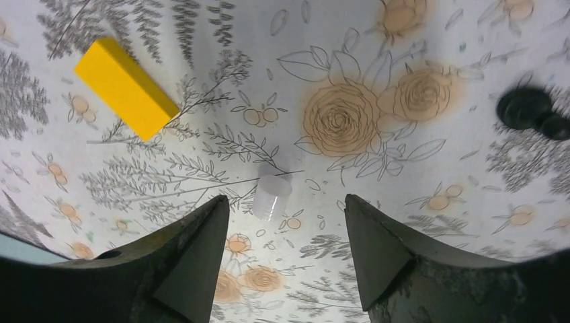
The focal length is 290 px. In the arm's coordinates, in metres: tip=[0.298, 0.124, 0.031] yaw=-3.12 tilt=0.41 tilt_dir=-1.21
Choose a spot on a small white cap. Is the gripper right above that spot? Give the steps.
Small white cap: pixel (273, 190)
Going straight down, the gripper lands at: (293, 172)
Offset right in the image: about -0.012 m
Offset up in the image: about -0.014 m
Image right, in the arm's axes = (cos(yaw), sin(yaw)) = (cos(-3.12), sin(-3.12)) = (-1.000, -0.022)
Image up, in the arm's axes = (-sin(yaw), cos(yaw)) = (0.022, -1.000)
Move = offset right * image right + offset up * image up = -0.012 * (-1.000, -0.022) + (-0.014) * (0.022, -1.000) = (0.012, 0.014) m
Target = tip + move = (0.298, 0.124) + (0.012, 0.014) = (0.310, 0.138) m
Length of the move = sqrt(0.012^2 + 0.014^2) = 0.018 m
Lined up (within 0.02 m)? 0.018 < 0.02, so yes
